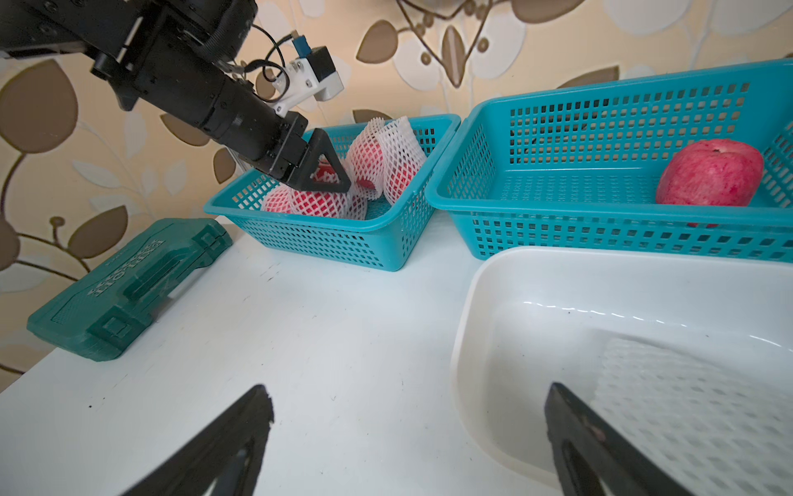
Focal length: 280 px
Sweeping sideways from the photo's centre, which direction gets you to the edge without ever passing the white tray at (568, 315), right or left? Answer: Left.
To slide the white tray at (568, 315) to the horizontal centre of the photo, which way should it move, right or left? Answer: Left.
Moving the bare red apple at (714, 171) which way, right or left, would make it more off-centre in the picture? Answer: Right.
